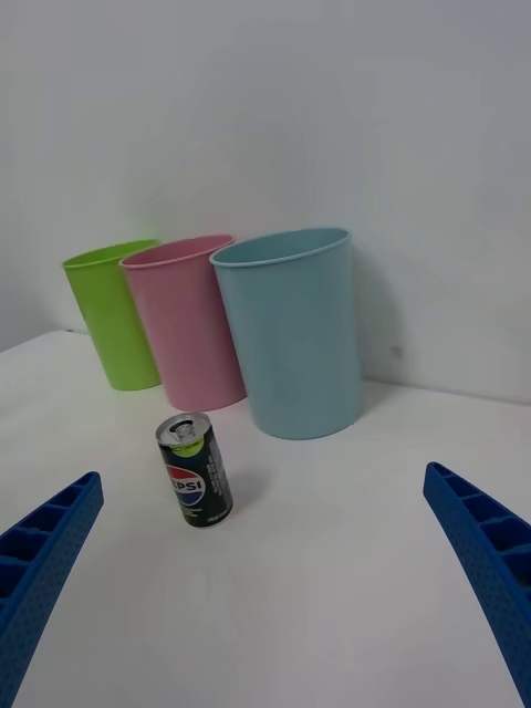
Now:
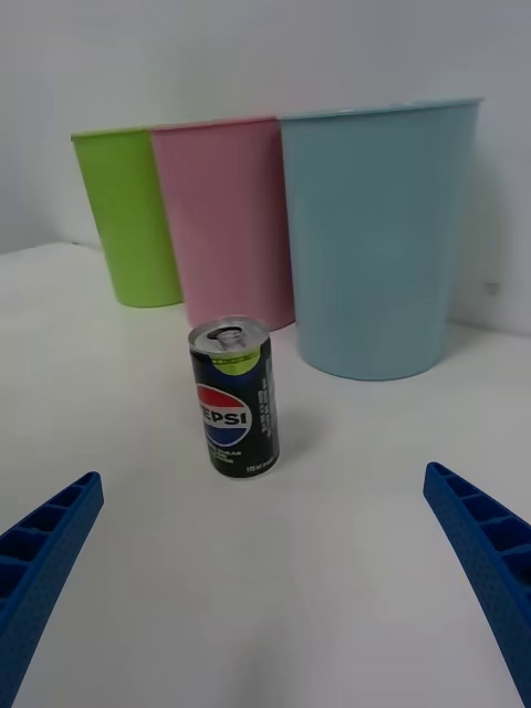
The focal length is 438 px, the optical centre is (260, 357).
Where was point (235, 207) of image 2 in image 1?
[190, 316]
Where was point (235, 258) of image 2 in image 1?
[195, 352]
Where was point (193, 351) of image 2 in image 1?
[159, 443]
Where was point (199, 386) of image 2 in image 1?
[167, 466]
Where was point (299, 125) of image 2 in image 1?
[222, 269]
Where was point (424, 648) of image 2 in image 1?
[317, 627]
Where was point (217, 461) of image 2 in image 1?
[186, 516]
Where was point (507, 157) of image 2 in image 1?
[385, 261]
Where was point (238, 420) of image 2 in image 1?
[195, 487]
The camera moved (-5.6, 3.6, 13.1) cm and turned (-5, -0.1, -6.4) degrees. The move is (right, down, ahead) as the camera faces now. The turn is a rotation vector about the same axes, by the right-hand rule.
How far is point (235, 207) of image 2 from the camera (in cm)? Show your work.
Match in image 1: (190, 316)
Lens distortion: small
With the camera's turn undone = (190, 316) rotated by (5, 0.1, 6.4) degrees = (197, 269)
Disparity in y = 269 - 207 = 62 px
Pixels from centre = 269 - 357 = -88 px
Depth = (focal length * move down - pixels from centre * move ahead) / disparity = (438 * 3.6 - (-88) * 13.1) / 62 = (1576.8 - (-1152.8)) / 62 = 2729.6 / 62 = 44.0 cm
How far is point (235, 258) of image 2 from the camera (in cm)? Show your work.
Match in image 1: (195, 352)
Lens distortion: small
With the camera's turn undone = (195, 352) rotated by (5, 0.1, 6.4) degrees = (199, 306)
Disparity in y = 306 - 258 = 48 px
Pixels from centre = 306 - 357 = -51 px
Depth = (focal length * move down - pixels from centre * move ahead) / disparity = (438 * 3.6 - (-51) * 13.1) / 48 = (1576.8 - (-668.1)) / 48 = 2244.9 / 48 = 46.8 cm
